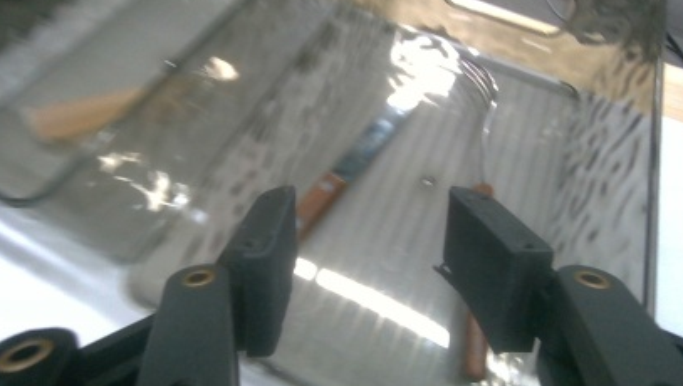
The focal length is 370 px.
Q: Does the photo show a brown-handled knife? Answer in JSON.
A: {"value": true}
